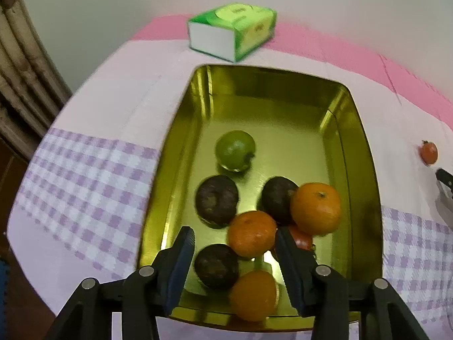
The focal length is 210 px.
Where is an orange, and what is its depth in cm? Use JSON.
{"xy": [251, 234], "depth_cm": 14.2}
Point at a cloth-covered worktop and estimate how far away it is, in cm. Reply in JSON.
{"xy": [103, 126], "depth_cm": 22.1}
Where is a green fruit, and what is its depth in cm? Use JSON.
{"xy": [235, 150], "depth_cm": 17.1}
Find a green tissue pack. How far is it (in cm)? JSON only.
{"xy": [233, 31], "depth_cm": 22.8}
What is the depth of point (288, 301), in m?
0.14
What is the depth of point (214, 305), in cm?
14.4
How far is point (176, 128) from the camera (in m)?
0.17
